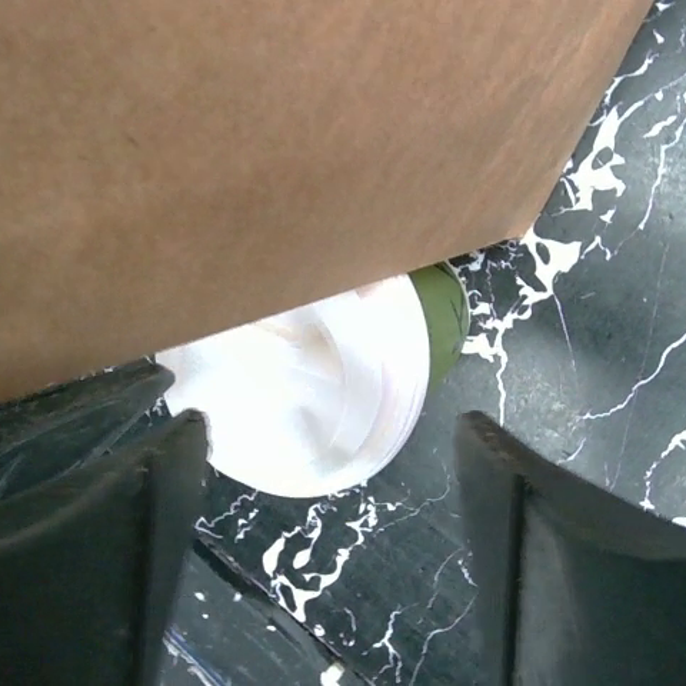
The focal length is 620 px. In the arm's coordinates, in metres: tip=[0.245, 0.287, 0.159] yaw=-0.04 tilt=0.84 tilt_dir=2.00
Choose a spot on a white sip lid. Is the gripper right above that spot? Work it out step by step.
White sip lid: at (306, 382)
Spot straight below the gripper: (371, 400)
Offset right in the image ~ -0.019 m
Offset up in the image ~ 0.004 m
Image right, in the arm's axes = (cos(yaw), sin(yaw)) = (cos(-0.04), sin(-0.04)) = (0.999, -0.040)
Image up, in the arm's axes = (-sin(yaw), cos(yaw)) = (0.040, 0.999)
Move = offset right * image right + offset up * image up = -0.019 * (0.999, -0.040) + 0.004 * (0.040, 0.999) = (-0.019, 0.005) m
Goal = tip + move = (0.245, 0.287) + (-0.019, 0.005) = (0.226, 0.292) m
Length of the move = sqrt((-0.019)**2 + 0.005**2) = 0.01965 m
Lined up (within 0.02 m)? 0.01965 < 0.02, so yes
